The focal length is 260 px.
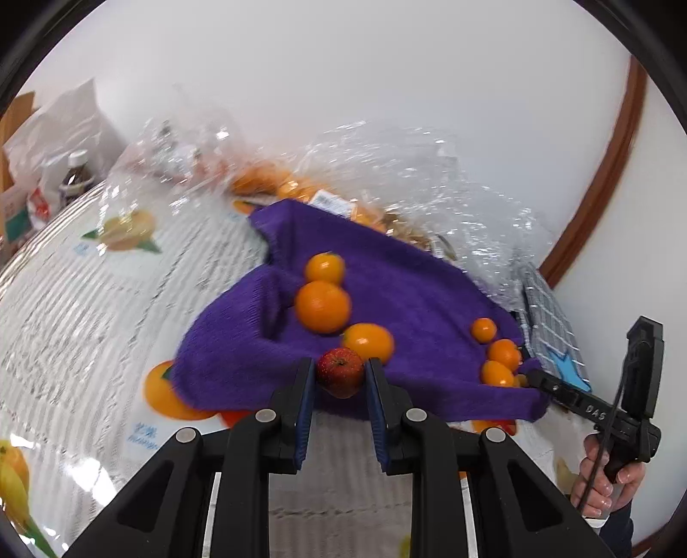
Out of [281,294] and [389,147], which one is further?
[389,147]

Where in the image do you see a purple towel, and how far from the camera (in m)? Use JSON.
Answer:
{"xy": [421, 296], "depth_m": 0.306}

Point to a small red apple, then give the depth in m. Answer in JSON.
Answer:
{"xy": [340, 371], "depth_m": 0.111}

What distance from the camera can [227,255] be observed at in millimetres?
221

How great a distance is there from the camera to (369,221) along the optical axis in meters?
0.355

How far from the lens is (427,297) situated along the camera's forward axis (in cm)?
30.9

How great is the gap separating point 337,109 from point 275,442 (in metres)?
0.456

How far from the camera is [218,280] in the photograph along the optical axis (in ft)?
0.641

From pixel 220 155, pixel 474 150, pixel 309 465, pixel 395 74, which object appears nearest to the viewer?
pixel 309 465

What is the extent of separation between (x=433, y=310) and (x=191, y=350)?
10.03 inches

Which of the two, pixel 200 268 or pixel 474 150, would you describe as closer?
pixel 200 268

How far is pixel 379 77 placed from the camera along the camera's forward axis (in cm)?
31.9

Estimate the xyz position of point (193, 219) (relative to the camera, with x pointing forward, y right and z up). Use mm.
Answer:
(236, -153, 82)

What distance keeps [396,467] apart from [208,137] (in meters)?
0.342

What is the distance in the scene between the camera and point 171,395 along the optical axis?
115mm

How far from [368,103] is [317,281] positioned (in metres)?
0.354

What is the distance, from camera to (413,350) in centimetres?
22.9

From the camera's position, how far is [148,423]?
97 millimetres

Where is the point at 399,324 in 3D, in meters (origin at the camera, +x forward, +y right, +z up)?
(0.249, 0.058, -0.025)
